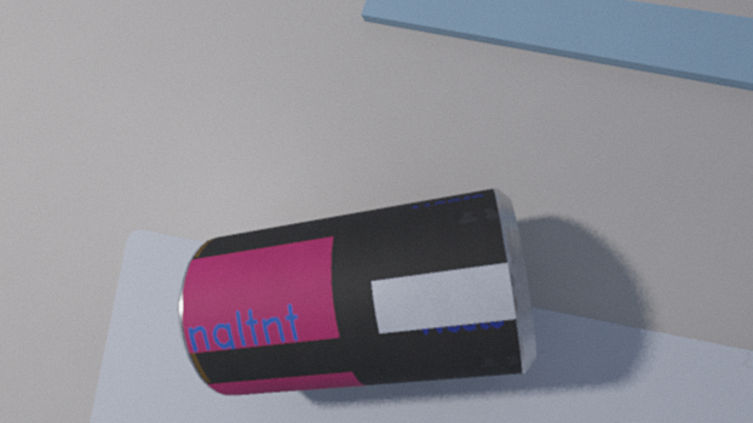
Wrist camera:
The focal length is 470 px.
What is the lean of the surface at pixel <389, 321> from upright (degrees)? 73 deg
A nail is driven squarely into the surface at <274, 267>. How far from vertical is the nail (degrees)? 24 deg
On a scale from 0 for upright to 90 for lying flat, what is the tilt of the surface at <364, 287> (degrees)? 87 deg
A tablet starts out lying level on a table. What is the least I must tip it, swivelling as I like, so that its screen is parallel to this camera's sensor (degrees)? 17 deg
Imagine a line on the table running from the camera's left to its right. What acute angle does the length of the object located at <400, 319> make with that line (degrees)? 7 deg
